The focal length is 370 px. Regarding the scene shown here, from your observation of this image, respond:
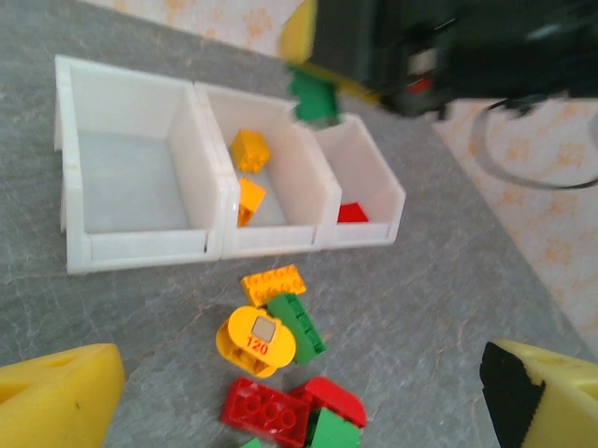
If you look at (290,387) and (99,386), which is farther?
(290,387)

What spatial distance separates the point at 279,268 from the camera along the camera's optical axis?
1.269 ft

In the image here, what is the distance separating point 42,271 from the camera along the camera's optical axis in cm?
28.1

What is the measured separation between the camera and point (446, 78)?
0.610ft

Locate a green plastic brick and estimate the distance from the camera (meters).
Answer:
(314,93), 0.228 meters

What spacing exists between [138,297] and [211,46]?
1.479 ft

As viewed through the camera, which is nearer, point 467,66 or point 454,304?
point 467,66

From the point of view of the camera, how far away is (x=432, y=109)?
0.692 feet

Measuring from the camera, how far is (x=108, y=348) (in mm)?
92

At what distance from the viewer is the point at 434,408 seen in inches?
15.28

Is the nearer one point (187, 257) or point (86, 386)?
point (86, 386)

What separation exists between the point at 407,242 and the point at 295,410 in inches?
12.69

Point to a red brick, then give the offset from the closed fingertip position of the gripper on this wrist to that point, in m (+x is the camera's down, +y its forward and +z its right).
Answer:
(351, 213), offset (-0.050, 0.380, 0.073)

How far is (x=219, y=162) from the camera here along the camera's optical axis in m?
0.328

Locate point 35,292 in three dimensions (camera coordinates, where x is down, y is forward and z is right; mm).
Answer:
(50, 270, -192)

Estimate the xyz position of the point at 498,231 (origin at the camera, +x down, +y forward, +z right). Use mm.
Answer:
(14, 714, 400)

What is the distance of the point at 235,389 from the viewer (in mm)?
280

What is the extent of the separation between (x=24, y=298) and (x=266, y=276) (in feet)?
0.651

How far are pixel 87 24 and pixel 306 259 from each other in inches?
16.30
